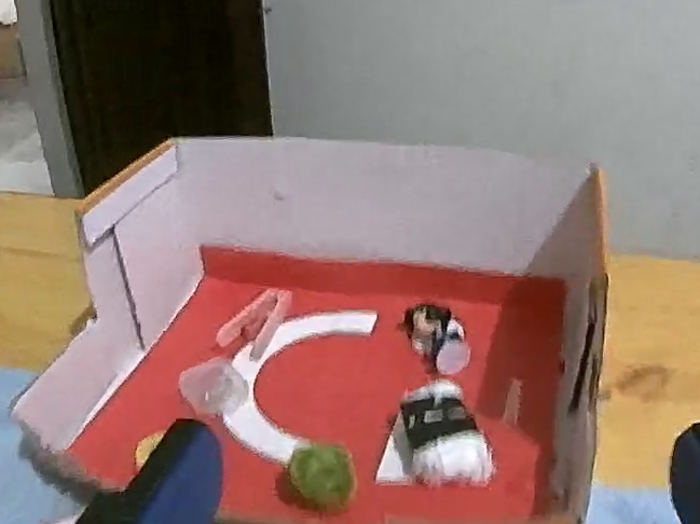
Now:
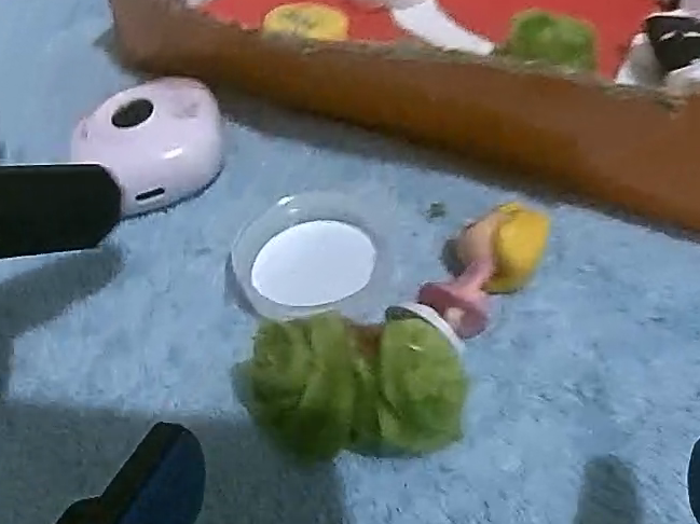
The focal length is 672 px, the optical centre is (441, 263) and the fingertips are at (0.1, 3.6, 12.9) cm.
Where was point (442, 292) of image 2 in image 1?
out of view
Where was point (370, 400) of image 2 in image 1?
out of view
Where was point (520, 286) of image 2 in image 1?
out of view
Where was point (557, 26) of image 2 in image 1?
[321, 457]
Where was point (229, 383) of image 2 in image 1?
out of view
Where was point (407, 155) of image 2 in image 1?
out of view
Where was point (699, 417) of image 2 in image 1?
out of view
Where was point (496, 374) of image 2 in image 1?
out of view
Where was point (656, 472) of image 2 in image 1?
out of view
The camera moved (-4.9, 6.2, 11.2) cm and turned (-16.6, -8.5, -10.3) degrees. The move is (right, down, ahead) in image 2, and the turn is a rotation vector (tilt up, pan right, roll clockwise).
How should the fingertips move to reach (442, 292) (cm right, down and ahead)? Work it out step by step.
Same point in image 1: out of view, so can't triangulate
Depth by eye ≈ 15.0 cm
Right of the camera = (x - centre x) × depth / focal length = (442 - 441) × 15.0 / 672 = 0.0 cm
Down from the camera = (y - centre y) × depth / focal length = (292 - 263) × 15.0 / 672 = 0.6 cm
Offset = (right, down, depth) - fingertips = (0.0, 0.6, 15.0) - (0.1, 3.6, 12.9) = (-0.1, -3.0, 2.1) cm
Would the fingertips close on that exact spot? no
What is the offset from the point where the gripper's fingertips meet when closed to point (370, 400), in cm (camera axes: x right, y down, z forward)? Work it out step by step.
Same point in image 1: out of view, so can't triangulate
Depth by eye ≈ 12.1 cm
Right of the camera = (x - centre x) × depth / focal length = (370 - 441) × 12.1 / 672 = -1.3 cm
Down from the camera = (y - centre y) × depth / focal length = (400 - 263) × 12.1 / 672 = 2.5 cm
Offset = (right, down, depth) - fingertips = (-1.3, 2.5, 12.1) - (0.1, 3.6, 12.9) = (-1.4, -1.1, -0.8) cm
Would the fingertips close on that exact spot? maybe
